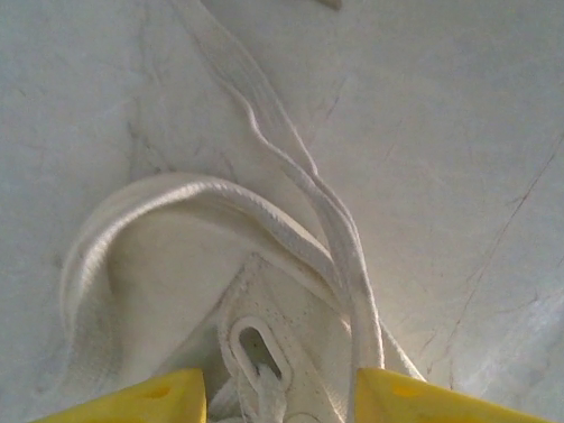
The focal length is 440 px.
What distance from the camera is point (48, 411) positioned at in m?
0.19

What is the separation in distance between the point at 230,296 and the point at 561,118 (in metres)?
0.14

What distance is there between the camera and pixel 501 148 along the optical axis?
16.7cm

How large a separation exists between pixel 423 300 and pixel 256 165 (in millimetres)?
84

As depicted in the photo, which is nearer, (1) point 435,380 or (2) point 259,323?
(2) point 259,323

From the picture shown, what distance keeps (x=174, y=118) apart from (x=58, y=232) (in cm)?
6.8

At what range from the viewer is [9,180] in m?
0.18

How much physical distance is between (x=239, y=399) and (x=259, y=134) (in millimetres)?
96

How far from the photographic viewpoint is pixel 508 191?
0.549ft

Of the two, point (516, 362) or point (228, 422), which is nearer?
point (228, 422)

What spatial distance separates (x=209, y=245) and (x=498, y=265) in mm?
114

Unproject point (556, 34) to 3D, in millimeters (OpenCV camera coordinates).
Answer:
(100, -65, 162)

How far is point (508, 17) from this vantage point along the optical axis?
0.535ft

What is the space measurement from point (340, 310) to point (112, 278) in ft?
0.22

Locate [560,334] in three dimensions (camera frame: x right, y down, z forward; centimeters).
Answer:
(10.9, 4.8, 17.0)

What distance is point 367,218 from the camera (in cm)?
17.2

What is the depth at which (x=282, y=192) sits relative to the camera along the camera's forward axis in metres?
0.17

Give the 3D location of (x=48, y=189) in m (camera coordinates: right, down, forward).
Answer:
(-0.096, -0.009, 0.179)

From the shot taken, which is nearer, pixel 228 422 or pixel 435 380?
pixel 228 422

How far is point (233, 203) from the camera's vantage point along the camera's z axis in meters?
0.12

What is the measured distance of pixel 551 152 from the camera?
16.5cm
